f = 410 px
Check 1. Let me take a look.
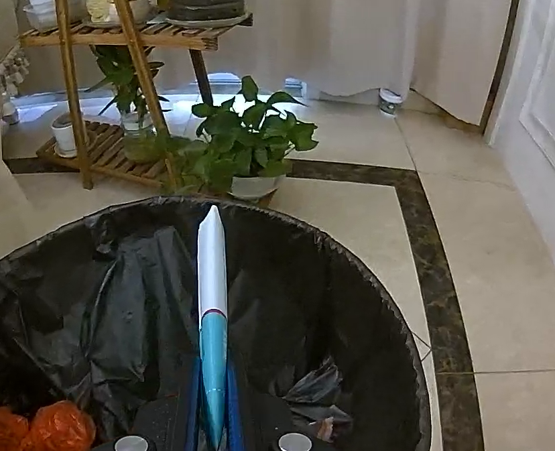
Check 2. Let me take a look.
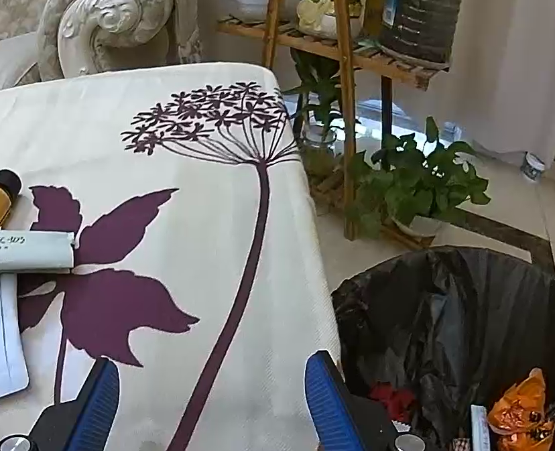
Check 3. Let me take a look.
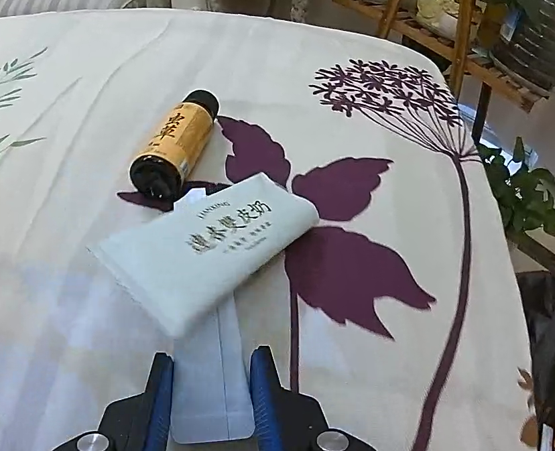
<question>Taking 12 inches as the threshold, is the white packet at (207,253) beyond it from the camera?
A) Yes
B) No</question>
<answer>B) No</answer>
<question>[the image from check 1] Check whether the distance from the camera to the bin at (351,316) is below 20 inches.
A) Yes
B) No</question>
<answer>A) Yes</answer>
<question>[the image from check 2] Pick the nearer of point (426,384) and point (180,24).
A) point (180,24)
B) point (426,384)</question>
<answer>B) point (426,384)</answer>
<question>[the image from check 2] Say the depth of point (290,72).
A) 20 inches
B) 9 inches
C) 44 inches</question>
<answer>C) 44 inches</answer>
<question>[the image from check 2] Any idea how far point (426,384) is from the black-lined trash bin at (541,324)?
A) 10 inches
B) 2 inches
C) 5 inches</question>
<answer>C) 5 inches</answer>
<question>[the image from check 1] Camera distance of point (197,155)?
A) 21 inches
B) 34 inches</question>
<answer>B) 34 inches</answer>
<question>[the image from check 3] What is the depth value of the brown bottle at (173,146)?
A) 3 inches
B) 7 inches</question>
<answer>B) 7 inches</answer>
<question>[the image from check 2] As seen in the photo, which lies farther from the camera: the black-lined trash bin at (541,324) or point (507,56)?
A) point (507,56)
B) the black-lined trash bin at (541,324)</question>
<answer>A) point (507,56)</answer>
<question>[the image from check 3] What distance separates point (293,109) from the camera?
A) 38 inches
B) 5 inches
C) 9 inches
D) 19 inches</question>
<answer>C) 9 inches</answer>
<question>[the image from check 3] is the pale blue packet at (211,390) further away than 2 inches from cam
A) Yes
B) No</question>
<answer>A) Yes</answer>
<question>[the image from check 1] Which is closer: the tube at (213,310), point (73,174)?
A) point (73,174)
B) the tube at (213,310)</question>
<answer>B) the tube at (213,310)</answer>
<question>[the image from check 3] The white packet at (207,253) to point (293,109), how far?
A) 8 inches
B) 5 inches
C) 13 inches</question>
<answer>B) 5 inches</answer>
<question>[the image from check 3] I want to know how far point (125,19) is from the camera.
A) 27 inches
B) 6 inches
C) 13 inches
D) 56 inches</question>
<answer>C) 13 inches</answer>
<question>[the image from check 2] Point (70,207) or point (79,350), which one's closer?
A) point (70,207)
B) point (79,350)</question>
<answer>B) point (79,350)</answer>
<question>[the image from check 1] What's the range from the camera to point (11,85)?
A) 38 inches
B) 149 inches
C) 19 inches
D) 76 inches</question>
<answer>A) 38 inches</answer>
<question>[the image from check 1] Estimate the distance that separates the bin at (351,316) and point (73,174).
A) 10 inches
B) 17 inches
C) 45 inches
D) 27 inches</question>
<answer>C) 45 inches</answer>
